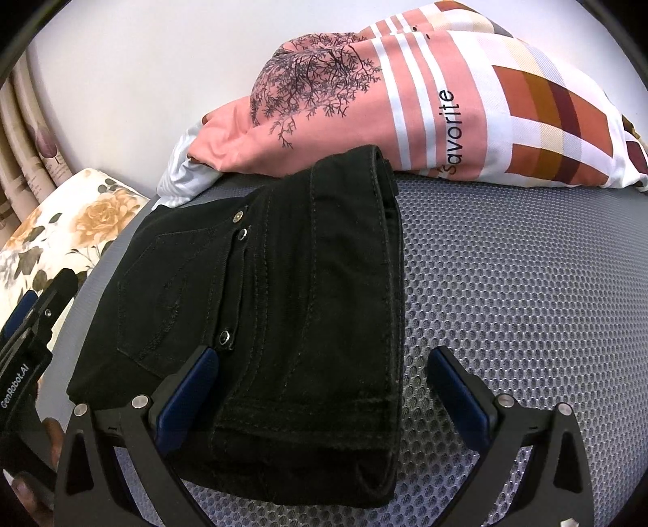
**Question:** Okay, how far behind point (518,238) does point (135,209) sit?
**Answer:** 27.9cm.

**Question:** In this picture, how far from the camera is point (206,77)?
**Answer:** 29.7cm.

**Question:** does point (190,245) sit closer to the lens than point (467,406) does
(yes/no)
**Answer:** No.

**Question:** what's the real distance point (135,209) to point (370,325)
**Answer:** 57.1cm.

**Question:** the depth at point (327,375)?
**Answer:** 8.0cm.

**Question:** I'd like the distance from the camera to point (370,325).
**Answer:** 8.2cm.

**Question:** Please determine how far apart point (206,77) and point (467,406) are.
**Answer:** 52.1cm.

